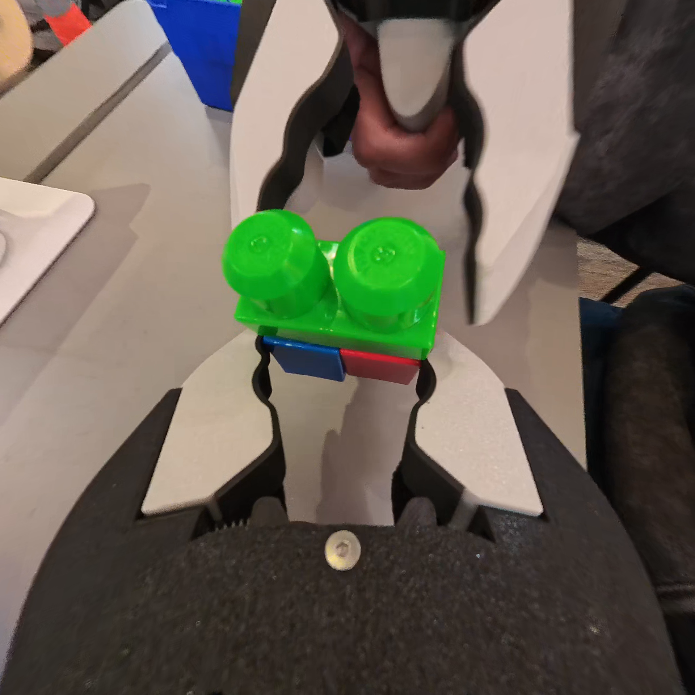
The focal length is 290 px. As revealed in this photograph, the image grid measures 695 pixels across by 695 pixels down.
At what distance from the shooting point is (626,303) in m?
1.046

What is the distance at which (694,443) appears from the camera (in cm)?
26.3

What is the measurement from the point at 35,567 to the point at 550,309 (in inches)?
16.31

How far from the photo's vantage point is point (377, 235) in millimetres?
72

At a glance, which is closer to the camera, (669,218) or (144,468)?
(144,468)

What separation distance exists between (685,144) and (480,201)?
0.715 ft

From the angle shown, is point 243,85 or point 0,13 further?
point 0,13

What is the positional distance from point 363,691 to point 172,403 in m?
0.075

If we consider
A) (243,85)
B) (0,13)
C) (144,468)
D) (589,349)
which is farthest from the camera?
(589,349)

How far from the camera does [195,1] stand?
0.280m

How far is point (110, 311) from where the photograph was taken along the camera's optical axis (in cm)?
26.2

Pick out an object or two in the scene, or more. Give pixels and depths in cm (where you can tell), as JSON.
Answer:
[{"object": "small bridge", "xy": [338, 300]}, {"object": "blue block", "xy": [306, 361], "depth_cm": 11.8}, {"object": "red block", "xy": [379, 366], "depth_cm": 11.2}]

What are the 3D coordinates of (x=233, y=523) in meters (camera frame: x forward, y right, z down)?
(0.067, -0.026, 0.040)

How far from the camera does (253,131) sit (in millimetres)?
99

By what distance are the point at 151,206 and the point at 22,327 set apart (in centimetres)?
16.4

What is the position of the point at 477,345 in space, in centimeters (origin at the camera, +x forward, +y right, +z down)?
(23.7, 10.6, -0.2)

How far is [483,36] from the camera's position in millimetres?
80

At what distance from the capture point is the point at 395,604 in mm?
43
